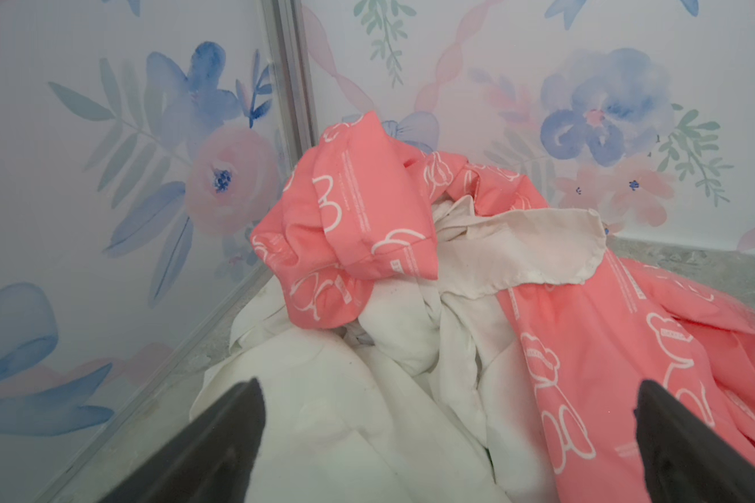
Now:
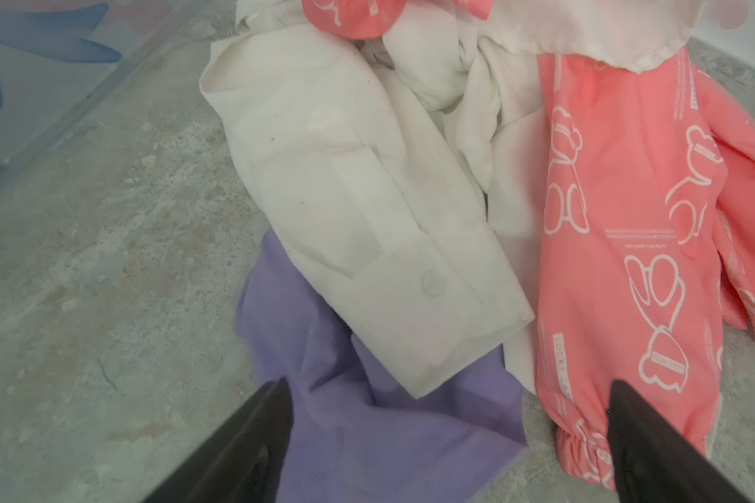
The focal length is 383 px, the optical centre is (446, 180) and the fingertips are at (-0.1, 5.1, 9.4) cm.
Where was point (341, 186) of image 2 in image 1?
[331, 485]
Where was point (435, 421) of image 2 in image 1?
out of view
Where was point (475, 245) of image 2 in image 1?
out of view
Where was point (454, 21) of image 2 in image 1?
[416, 287]
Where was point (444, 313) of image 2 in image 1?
out of view
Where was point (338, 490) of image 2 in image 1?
out of view
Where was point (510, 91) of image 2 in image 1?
[482, 332]
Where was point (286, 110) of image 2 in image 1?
[273, 417]
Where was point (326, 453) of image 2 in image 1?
out of view
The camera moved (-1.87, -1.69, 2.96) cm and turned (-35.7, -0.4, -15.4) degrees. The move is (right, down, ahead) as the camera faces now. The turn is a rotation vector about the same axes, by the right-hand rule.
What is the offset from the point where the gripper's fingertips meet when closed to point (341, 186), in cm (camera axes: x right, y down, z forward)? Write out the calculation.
Same point in image 1: (331, 485)
Lens distortion: small
With the camera's turn undone = (331, 485) rotated by (35.7, 0.4, 15.4) degrees = (324, 171)
Shift in x = 324 - 341 = -17 px
Pixels from centre = 324 - 446 = -122 px
Depth = (focal length · move right - pixels from centre · move ahead) / shift = (383 · (-1.87) - (-122) · 2.96) / (-17) = (-716.21 - (-361.12)) / (-17) = -355.09 / (-17) = 20.9 cm
Right of the camera = (x - centre x) · depth / focal length = (341 - 446) · 20.9 / 383 = -5.7 cm
Down from the camera = (y - centre y) · depth / focal length = (186 - 180) · 20.9 / 383 = 0.3 cm
From the fingertips = (right, down, depth) - fingertips = (-5.7, 0.3, 20.9) - (-0.1, 5.1, 9.4) = (-5.6, -4.8, 11.5) cm
Would the fingertips close on that exact spot? no
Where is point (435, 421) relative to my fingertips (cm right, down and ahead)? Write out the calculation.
Same point in image 1: out of view, so can't triangulate
Estimated depth ≈ 17.6 cm
Right of the camera ≈ -0.5 cm
Down from the camera ≈ 10.3 cm
From the fingertips = (right, down, depth) - fingertips = (-0.5, 10.3, 17.6) - (-0.1, 5.1, 9.4) = (-0.4, 5.2, 8.2) cm
Would the fingertips close on that exact spot? no
